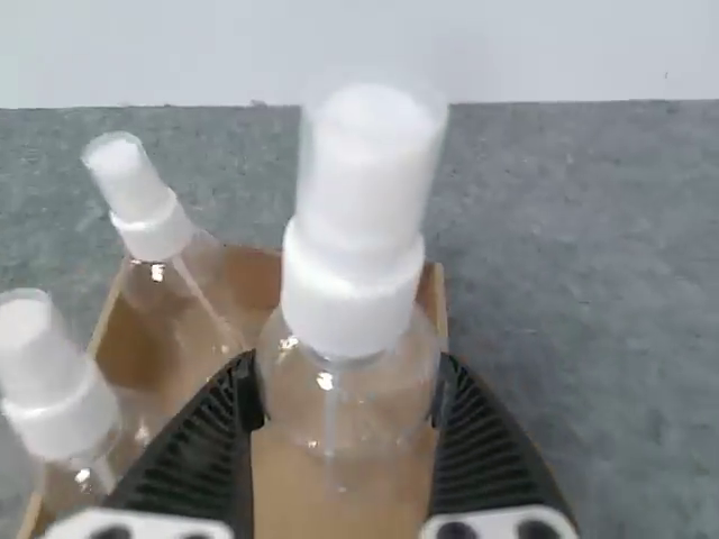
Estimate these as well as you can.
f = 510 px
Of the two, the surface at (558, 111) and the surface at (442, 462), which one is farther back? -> the surface at (558, 111)
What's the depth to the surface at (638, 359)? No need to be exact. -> approximately 0.28 m
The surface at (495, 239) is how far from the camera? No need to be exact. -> approximately 0.34 m
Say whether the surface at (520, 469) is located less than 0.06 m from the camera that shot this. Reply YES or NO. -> NO
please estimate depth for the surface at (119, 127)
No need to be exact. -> approximately 0.42 m
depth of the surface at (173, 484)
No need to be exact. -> approximately 0.08 m
